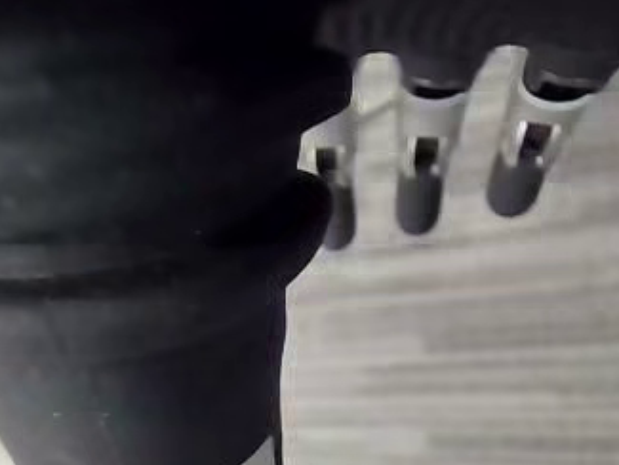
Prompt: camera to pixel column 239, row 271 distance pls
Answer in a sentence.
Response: Seen from the camera, pixel column 239, row 271 lies at a depth of 6.1 cm.

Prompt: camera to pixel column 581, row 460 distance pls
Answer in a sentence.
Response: The distance from the camera to pixel column 581, row 460 is 60.2 cm.

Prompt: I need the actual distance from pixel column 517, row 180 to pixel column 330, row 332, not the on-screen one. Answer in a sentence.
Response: Measured point to point, pixel column 517, row 180 and pixel column 330, row 332 are 60.5 cm apart.

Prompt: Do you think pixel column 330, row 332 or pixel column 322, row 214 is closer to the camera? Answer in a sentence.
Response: Checking pixel column 330, row 332 against pixel column 322, row 214, the one with less depth is pixel column 322, row 214.

